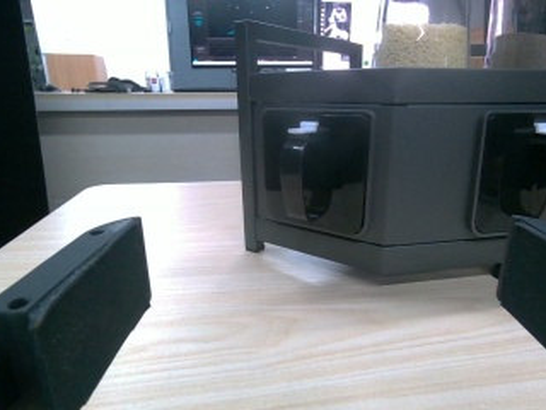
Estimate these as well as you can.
Question: The point at (456,354) — depth (mm)?
Answer: 150 mm.

Question: Estimate how far from the lens the rack at pixel (437,94) is. I need it in mm.
Answer: 179 mm.

